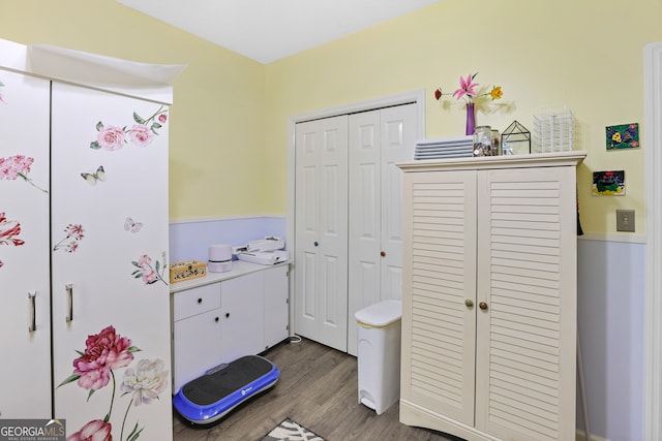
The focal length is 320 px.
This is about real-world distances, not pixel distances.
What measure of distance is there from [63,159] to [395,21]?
2.34 meters

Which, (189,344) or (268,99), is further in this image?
(268,99)

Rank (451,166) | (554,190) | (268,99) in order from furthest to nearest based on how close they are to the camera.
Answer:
(268,99) > (451,166) > (554,190)

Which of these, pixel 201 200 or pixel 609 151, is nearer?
pixel 609 151

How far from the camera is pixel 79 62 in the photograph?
137cm

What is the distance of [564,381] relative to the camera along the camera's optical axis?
149 cm

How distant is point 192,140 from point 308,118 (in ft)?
3.41

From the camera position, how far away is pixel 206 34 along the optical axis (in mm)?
2691

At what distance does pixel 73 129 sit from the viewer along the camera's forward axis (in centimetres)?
141

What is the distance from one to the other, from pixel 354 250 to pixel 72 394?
1.96m

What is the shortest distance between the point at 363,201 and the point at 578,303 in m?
1.56

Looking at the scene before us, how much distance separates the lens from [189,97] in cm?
266

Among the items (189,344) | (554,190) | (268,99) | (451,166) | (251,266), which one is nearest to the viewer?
(554,190)

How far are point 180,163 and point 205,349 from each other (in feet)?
4.81

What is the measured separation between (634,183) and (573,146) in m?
0.34

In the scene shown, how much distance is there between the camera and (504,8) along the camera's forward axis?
6.54 feet

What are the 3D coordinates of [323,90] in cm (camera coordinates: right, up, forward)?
(-7, 118, 288)

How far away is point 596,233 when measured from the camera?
1.74 metres

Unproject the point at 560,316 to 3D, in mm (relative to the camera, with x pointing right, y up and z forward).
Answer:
(1075, -451, 1497)

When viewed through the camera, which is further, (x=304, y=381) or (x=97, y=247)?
(x=304, y=381)

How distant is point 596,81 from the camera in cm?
173

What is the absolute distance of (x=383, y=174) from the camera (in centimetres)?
255

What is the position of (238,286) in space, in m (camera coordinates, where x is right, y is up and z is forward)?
(-0.73, -0.52, 2.53)
